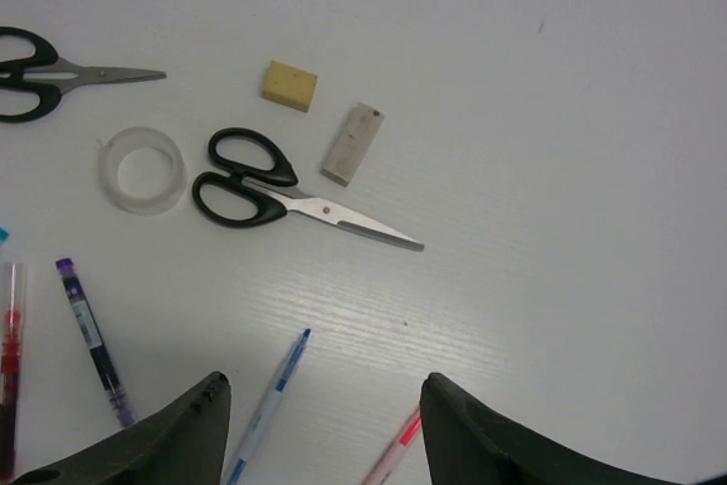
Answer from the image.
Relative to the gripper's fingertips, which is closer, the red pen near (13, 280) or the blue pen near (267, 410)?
blue pen

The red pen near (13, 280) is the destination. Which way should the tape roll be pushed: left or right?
left

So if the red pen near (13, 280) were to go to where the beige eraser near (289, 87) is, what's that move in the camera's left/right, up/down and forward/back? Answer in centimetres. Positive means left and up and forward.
-16.6, +12.7, +2.5

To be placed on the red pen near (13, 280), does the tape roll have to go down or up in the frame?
down

